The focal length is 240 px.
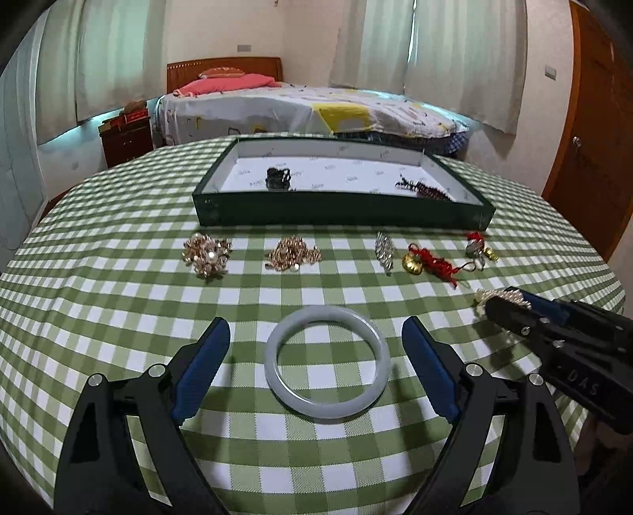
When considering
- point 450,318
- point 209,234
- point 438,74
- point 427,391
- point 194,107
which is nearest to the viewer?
point 427,391

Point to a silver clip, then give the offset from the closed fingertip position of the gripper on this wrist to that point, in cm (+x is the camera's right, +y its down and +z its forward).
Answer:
(385, 248), offset (5.7, -4.1, 6.9)

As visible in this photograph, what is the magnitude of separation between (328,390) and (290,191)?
15.5 cm

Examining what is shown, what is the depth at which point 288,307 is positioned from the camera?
156 mm

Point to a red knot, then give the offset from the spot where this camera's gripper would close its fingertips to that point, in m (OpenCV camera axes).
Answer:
(479, 250), offset (0.168, -0.041, 0.083)

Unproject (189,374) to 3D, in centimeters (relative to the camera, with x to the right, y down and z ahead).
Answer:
(-4.5, 4.2, 7.0)

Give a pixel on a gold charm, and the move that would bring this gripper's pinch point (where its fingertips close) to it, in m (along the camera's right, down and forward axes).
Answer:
(429, 266), offset (0.093, -0.026, 0.057)

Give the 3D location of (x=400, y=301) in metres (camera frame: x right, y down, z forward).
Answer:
(0.060, 0.032, 0.165)

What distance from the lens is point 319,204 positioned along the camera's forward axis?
21.3 cm

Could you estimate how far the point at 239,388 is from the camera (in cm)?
11.0

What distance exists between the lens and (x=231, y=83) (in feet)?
5.282

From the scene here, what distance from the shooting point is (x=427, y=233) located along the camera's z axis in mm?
235

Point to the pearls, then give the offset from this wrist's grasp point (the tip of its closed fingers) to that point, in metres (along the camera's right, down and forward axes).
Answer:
(485, 297), offset (0.123, -0.004, 0.016)

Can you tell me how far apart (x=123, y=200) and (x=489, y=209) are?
18.72 inches

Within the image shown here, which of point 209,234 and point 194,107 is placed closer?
point 209,234

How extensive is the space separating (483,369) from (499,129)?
5.860 feet

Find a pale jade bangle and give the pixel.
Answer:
(326, 363)

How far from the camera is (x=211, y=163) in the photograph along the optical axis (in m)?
0.352

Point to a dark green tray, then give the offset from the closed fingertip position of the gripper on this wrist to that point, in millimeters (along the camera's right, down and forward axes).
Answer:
[344, 216], offset (26, -71, 94)

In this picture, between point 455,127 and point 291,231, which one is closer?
point 291,231

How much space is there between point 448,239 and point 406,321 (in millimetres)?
161

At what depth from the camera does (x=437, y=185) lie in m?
0.343

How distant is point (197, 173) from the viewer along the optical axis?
0.319 m
